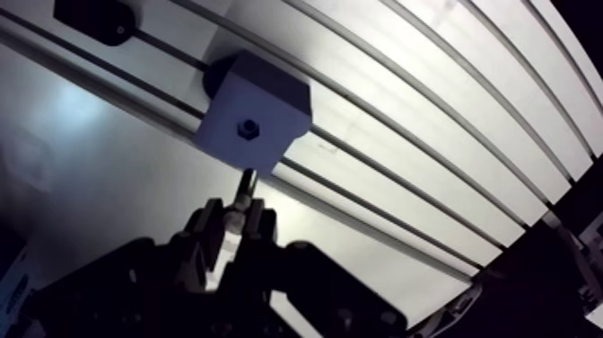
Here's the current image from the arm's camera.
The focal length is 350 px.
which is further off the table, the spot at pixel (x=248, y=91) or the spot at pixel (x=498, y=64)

the spot at pixel (x=248, y=91)

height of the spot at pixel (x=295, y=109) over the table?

6.6cm

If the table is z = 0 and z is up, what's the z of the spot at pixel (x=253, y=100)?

6.5cm

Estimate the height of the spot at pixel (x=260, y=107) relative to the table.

6.6cm

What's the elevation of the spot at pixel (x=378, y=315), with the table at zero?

26.2cm

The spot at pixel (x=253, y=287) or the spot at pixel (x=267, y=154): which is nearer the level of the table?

the spot at pixel (x=267, y=154)

